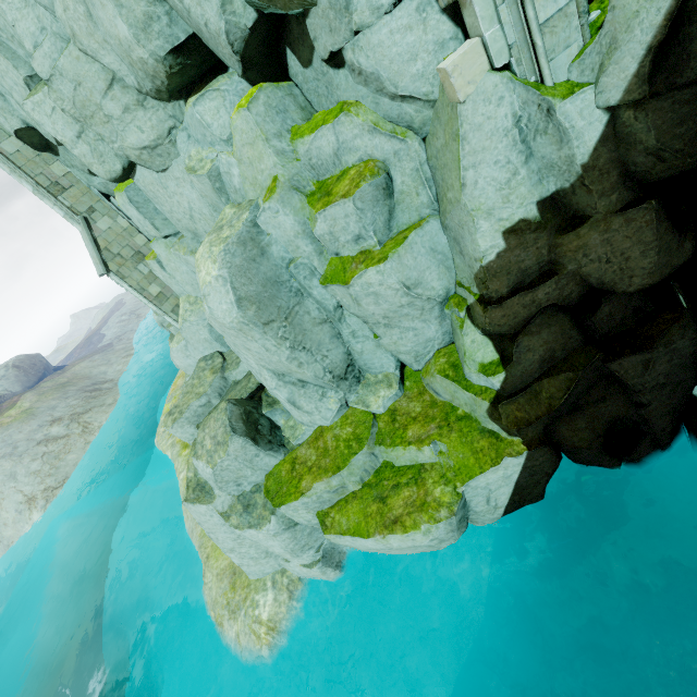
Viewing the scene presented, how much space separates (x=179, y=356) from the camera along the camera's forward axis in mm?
15484

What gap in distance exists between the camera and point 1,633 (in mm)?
25000

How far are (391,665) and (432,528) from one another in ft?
14.1

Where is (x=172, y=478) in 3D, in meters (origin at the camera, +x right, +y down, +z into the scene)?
(-10.31, 7.63, 20.42)

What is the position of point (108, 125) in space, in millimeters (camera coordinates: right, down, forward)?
(-5766, -5347, 8367)

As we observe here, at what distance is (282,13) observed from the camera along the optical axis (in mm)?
5930

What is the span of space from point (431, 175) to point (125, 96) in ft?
23.9

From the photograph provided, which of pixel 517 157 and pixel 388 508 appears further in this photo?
pixel 388 508

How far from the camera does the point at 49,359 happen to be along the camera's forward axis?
72938 mm

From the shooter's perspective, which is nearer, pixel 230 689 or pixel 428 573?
pixel 428 573

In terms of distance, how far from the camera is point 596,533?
25.2 feet

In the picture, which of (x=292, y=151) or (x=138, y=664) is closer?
(x=292, y=151)

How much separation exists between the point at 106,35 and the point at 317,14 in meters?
4.69

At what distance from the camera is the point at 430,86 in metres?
5.05

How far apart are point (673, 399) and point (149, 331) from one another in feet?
194

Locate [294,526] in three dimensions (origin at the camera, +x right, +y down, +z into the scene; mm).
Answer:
(-1398, 4618, 9039)

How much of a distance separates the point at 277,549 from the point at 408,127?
10.1 metres

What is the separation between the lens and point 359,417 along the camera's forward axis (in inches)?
343

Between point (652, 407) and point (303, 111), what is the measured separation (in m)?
8.81

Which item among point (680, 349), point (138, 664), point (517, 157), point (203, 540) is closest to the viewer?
point (517, 157)

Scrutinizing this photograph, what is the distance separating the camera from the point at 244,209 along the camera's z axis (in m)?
7.67

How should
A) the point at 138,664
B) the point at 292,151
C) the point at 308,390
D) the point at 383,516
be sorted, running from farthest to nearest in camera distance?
the point at 138,664
the point at 308,390
the point at 383,516
the point at 292,151

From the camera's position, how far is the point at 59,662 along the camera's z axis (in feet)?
71.7
